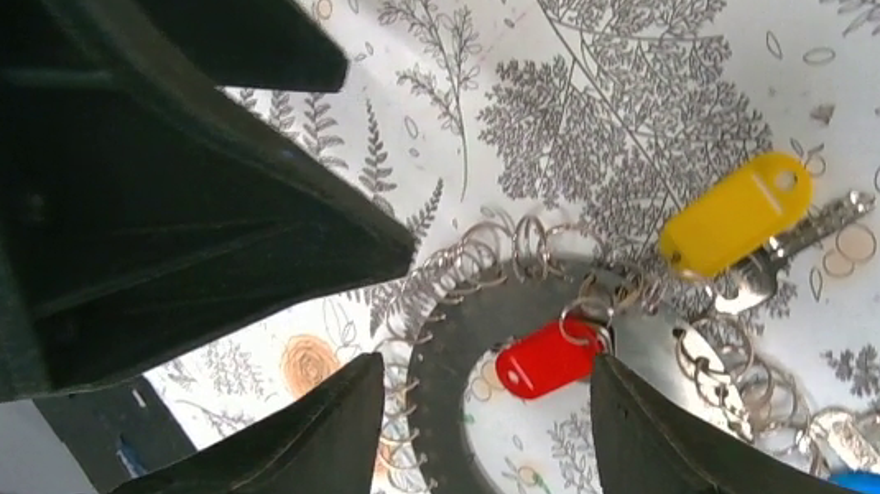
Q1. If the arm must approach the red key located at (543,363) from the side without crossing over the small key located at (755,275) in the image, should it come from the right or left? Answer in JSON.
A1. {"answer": "left"}

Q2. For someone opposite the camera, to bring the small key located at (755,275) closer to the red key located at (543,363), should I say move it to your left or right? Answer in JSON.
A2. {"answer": "right"}

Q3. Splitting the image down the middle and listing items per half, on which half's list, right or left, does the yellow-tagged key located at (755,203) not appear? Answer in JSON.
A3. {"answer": "left"}

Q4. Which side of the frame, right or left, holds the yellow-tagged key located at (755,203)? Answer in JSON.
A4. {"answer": "right"}

